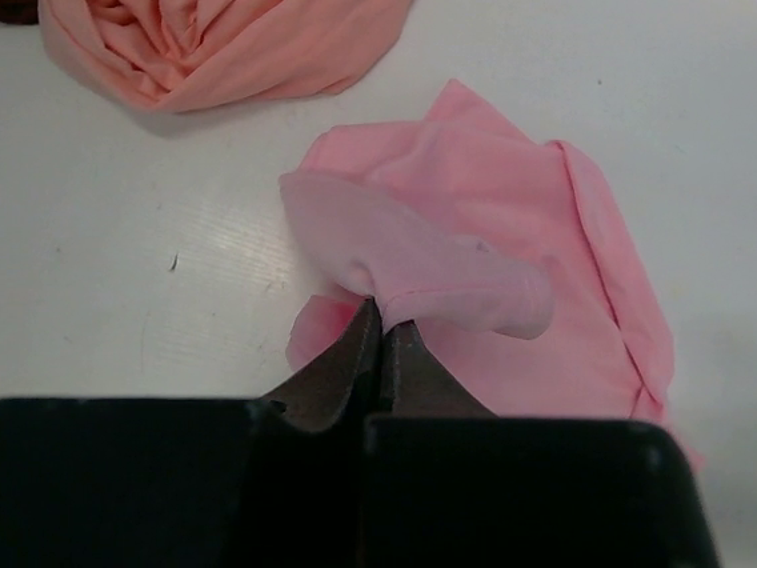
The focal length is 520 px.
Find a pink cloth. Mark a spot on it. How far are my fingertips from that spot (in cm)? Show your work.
Where the fingertips would meet: pixel (389, 313), depth ≈ 14.9 cm
Pink cloth: pixel (164, 18), depth ≈ 31.5 cm
Forward = object depth - fingertip depth = 31.5 - 14.9 = 16.6 cm
Right of the fingertips ≈ -14.4 cm
Down from the fingertips ≈ -16.0 cm
Straight-line distance = √(forward² + right² + down²) = √(16.6² + (-14.4)² + (-16.0)²) = 27.2 cm
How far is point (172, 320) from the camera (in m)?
0.341
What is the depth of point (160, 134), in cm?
35.5
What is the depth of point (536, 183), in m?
0.395
